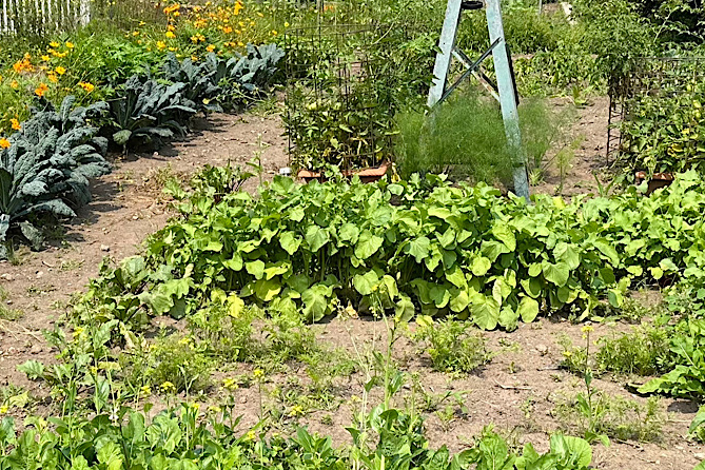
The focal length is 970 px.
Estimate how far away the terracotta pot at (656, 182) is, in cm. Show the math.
Opposite edges: (634, 177), (673, 179)
Physical size ≈ 25.0 cm
Apparent size = √((673 − 634)² + (179 − 177)²) = 39 px
Distance = focal length × physical size ÷ apparent size = 970 × 25.0 ÷ 39 = 621.8 cm
